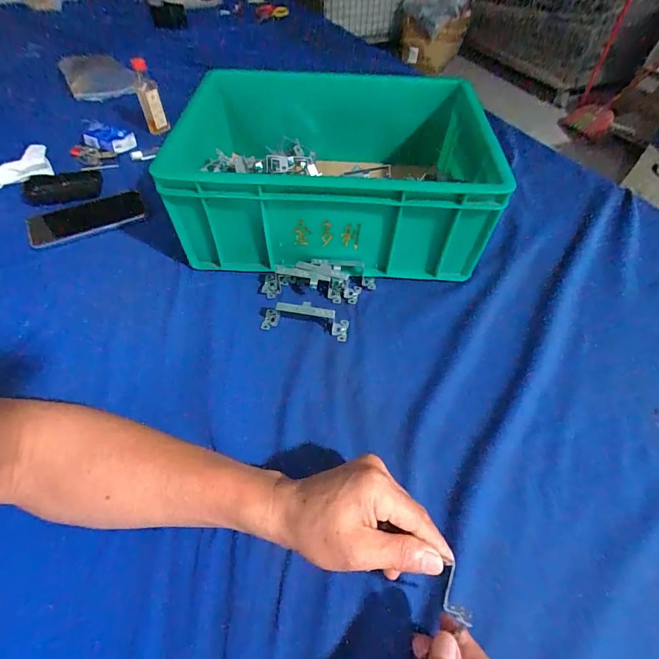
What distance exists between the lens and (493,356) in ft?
1.410

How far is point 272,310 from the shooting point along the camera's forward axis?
0.459m

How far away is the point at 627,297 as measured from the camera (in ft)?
1.619

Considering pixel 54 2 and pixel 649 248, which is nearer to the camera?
pixel 649 248

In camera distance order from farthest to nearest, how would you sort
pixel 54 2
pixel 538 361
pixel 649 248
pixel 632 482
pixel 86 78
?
pixel 54 2, pixel 86 78, pixel 649 248, pixel 538 361, pixel 632 482

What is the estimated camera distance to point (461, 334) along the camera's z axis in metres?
0.450

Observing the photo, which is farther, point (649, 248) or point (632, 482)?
point (649, 248)

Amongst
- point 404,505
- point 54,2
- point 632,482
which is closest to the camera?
point 404,505

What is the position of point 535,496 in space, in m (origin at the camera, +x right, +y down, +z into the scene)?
(0.192, 0.156, 0.341)

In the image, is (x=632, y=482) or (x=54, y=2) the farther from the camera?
(x=54, y=2)

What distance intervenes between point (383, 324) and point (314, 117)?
16.33 inches

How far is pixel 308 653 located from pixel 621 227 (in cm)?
69.2

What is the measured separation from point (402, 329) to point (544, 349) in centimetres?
16.9

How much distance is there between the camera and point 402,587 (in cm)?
29.6

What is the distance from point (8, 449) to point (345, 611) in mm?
287

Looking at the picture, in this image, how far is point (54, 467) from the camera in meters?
0.282

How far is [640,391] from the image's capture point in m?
0.407

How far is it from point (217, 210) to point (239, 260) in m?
0.083

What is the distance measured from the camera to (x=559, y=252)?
0.545 m

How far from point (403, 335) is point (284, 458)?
0.202 meters

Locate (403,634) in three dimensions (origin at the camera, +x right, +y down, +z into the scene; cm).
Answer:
(5.6, 23.2, 27.9)

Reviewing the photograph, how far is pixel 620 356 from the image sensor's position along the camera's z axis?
17.10 inches

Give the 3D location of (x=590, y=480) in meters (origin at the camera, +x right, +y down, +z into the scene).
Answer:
(0.251, 0.145, 0.351)
